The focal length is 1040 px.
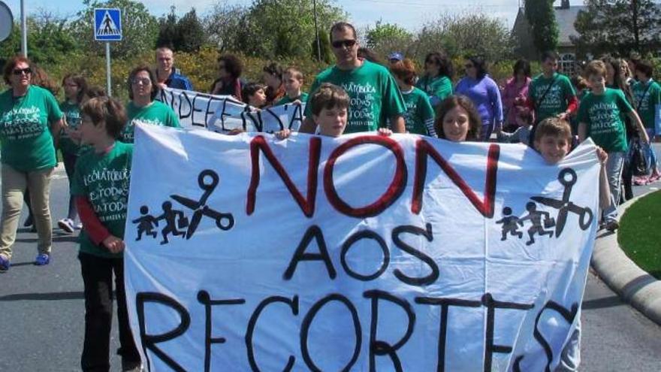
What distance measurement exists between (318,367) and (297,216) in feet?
2.26

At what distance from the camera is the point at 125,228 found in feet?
16.3

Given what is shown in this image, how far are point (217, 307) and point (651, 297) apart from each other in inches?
142

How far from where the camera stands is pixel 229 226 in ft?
15.6

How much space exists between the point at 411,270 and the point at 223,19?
2292 inches

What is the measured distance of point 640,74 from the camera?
46.4 feet

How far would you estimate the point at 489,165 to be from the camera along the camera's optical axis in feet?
16.1

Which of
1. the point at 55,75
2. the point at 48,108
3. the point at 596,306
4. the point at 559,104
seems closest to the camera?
the point at 596,306

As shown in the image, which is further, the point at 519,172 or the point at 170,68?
the point at 170,68

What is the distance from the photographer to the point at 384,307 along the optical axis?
466cm

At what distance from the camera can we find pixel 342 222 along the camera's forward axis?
476 centimetres

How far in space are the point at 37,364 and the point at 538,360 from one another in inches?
111

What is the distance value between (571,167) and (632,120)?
5.43 metres

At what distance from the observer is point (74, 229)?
423 inches

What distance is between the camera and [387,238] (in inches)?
187

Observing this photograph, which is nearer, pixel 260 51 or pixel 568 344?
pixel 568 344

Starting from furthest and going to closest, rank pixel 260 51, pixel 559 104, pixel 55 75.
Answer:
1. pixel 260 51
2. pixel 55 75
3. pixel 559 104

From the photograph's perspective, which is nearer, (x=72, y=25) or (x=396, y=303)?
(x=396, y=303)

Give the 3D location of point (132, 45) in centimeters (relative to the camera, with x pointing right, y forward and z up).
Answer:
(-1239, 6525, 879)

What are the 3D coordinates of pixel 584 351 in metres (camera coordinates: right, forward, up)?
(1.51, 6.21, -0.99)

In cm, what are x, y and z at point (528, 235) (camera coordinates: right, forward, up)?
(92, 483, -23)

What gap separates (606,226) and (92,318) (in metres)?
5.64

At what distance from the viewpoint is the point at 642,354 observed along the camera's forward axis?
20.0 feet
